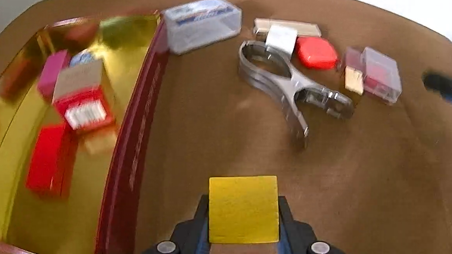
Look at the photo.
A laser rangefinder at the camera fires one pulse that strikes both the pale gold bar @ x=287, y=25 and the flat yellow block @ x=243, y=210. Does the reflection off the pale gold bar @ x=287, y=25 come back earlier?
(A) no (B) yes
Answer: A
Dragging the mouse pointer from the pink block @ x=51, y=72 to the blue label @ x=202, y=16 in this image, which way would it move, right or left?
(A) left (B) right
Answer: B
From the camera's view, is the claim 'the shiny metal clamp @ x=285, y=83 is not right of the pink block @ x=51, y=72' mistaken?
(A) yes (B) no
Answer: A
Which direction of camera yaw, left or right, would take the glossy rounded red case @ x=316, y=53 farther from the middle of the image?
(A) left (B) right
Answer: A
